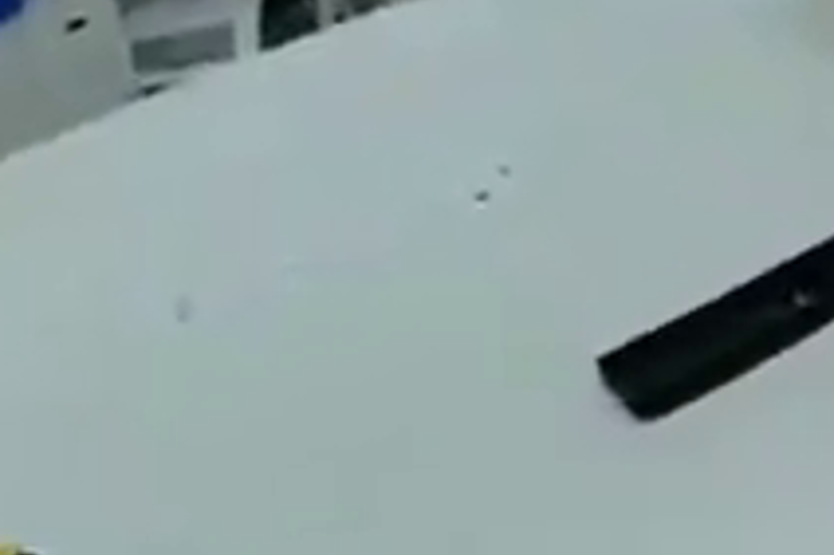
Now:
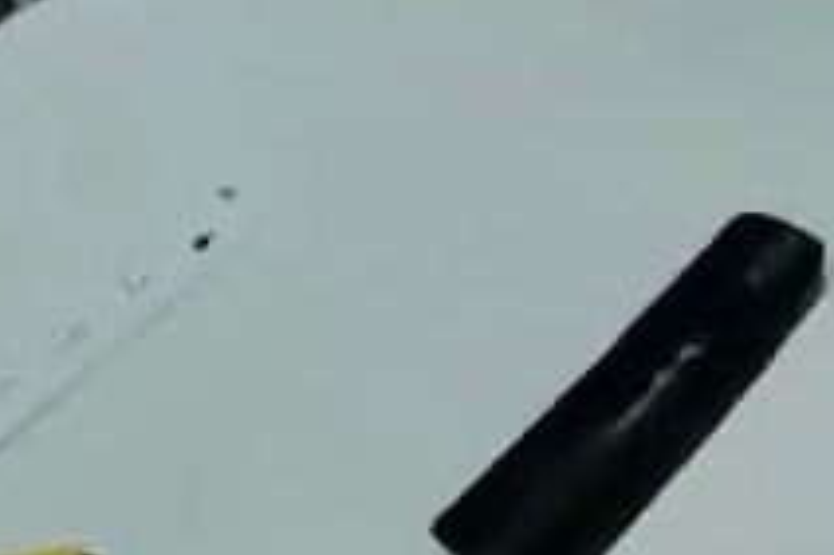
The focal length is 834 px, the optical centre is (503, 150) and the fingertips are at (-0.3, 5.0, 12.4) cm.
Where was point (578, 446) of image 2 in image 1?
[707, 336]
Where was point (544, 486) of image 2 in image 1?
[668, 363]
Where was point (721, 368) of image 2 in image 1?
[810, 314]
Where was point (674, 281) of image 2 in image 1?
[797, 256]
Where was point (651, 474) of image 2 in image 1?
[746, 360]
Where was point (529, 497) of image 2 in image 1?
[655, 367]
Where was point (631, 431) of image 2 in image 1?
[740, 335]
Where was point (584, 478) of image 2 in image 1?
[698, 362]
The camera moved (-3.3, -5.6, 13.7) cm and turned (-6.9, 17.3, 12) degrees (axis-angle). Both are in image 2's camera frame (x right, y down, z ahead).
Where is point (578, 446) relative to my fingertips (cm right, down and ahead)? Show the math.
Match in image 1: (707, 336)
Lens distortion: small
With the camera's turn undone = (707, 336) rotated by (6.9, -17.3, -12) degrees = (474, 210)
Disparity in y = 210 - 446 = -236 px
Pixels from centre = 210 - 150 = 60 px
Depth = (focal length × move down - pixels from centre × move ahead) / disparity = (834 × (-5.6) - 60 × 13.7) / (-236) = (-4670.4 - 822) / (-236) = -5492.4 / (-236) = 23.3 cm
Right of the camera ≈ 2.2 cm
Down from the camera ≈ 8.7 cm
Offset = (right, down, depth) - fingertips = (2.2, 8.7, 23.3) - (-0.3, 5.0, 12.4) = (2.5, 3.7, 10.9) cm
If I closed now, would that point be between the fingertips? no
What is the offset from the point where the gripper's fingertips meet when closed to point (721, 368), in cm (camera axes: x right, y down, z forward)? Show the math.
Match in image 1: (810, 314)
Lens distortion: noticeable, but triangulation still works here
With the camera's turn undone = (810, 314) rotated by (6.9, -17.3, -12) degrees = (560, 168)
Disparity in y = 168 - 368 = -200 px
Pixels from centre = 168 - 150 = 18 px
Depth = (focal length × move down - pixels from centre × move ahead) / disparity = (834 × (-5.6) - 18 × 13.7) / (-200) = (-4670.4 - 246.6) / (-200) = -4917 / (-200) = 24.6 cm
Right of the camera ≈ 6.8 cm
Down from the camera ≈ 6.7 cm
Offset = (right, down, depth) - fingertips = (6.8, 6.7, 24.6) - (-0.3, 5.0, 12.4) = (7.1, 1.7, 12.2) cm
If I closed now, would that point be between the fingertips? no
